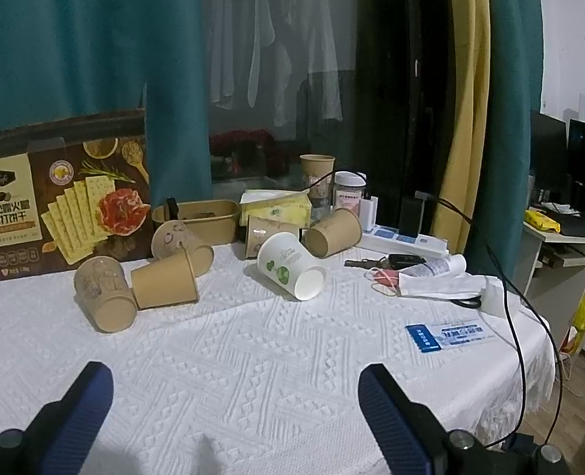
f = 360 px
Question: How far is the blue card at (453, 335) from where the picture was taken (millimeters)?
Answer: 403 millimeters

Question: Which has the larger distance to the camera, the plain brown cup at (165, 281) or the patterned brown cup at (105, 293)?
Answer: the plain brown cup

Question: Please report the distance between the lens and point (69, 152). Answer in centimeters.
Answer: 46.7 centimeters

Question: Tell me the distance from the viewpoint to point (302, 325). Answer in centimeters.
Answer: 42.1 centimeters

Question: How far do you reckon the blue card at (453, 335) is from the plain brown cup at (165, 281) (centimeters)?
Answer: 37.3 centimeters

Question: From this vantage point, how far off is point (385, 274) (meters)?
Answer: 0.529 meters

